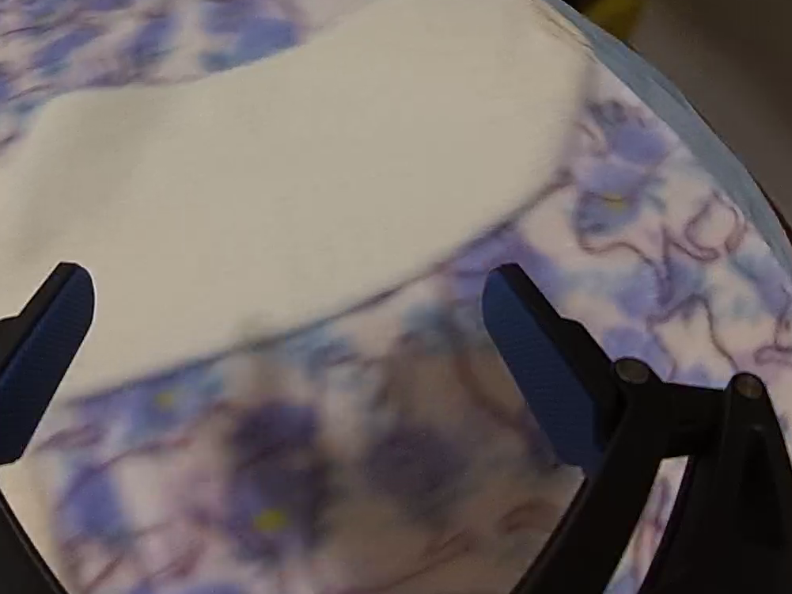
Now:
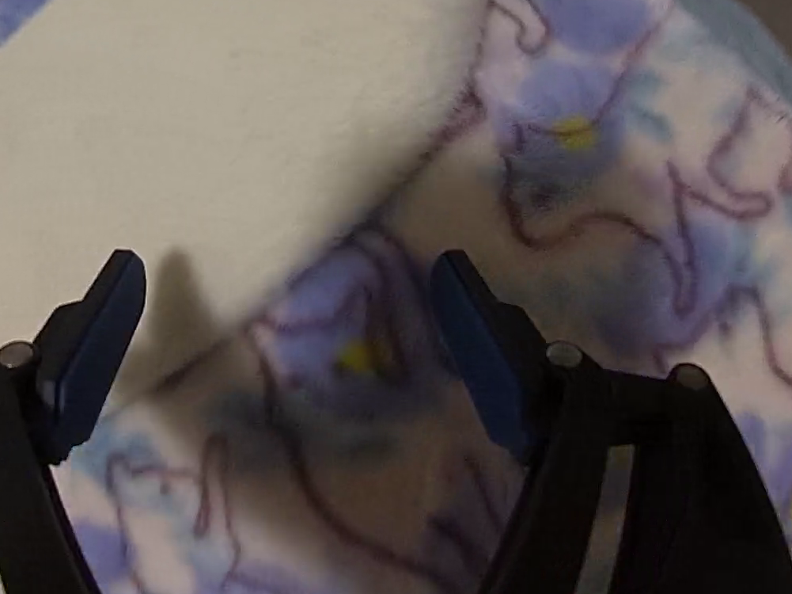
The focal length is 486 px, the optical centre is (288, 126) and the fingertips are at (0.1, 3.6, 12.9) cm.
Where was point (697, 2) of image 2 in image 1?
[701, 146]
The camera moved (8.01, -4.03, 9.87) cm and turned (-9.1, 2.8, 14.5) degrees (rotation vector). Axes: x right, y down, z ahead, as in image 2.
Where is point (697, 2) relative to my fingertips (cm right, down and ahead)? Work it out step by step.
In image 1: (701, 146)
Lens distortion: too large to triangulate
Estimated depth ≈ 16.5 cm
Right of the camera ≈ 19.6 cm
Down from the camera ≈ -5.9 cm
From the fingertips = (right, down, depth) - fingertips = (19.6, -5.9, 16.5) - (0.1, 3.6, 12.9) = (19.5, -9.5, 3.6) cm
Between the fingers? no
